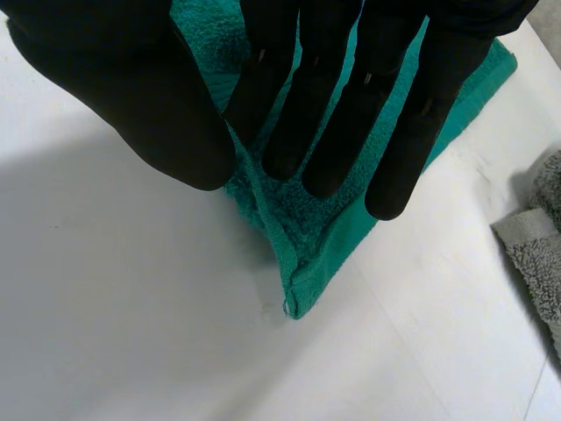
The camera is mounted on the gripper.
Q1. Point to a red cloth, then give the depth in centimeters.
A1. Can't see any red cloth.

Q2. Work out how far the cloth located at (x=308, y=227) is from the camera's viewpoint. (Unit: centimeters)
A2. 15.0

